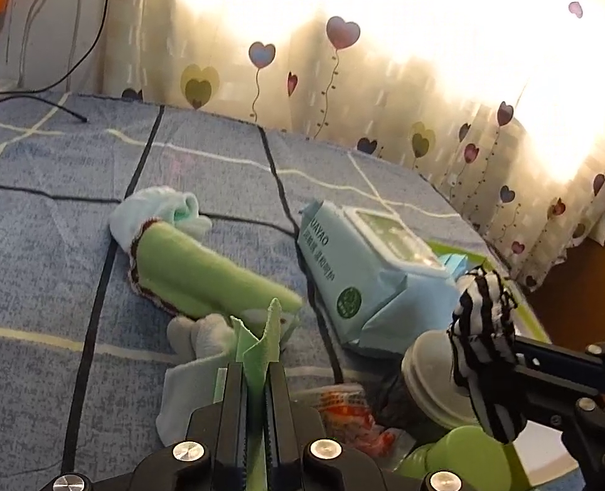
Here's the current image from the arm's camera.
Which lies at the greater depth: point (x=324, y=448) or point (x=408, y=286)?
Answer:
point (x=408, y=286)
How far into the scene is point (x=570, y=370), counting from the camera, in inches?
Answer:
5 inches
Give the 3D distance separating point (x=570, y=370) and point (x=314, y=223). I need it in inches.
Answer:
10 inches
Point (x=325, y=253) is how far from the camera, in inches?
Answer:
13 inches
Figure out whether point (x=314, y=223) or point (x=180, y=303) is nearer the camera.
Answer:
point (x=180, y=303)
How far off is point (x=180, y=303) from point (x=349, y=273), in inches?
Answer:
5 inches
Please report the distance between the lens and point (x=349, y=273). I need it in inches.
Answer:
11 inches
